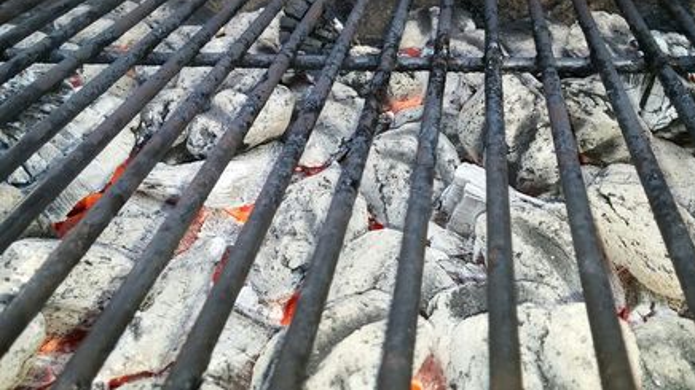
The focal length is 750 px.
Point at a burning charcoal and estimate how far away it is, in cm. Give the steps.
Location: (166, 314)
Opposite edges: (109, 381), (220, 237)
Span in pixels = sqrt((220 - 109)^2 + (381 - 237)^2) = 182 px
Real span: about 7.0 cm
Distance from the camera = focal length * real span / span in pixels = 750 * 7.0 / 182 = 28.8 cm
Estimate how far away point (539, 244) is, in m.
0.302
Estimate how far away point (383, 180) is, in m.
0.339
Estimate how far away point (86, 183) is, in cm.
35.5
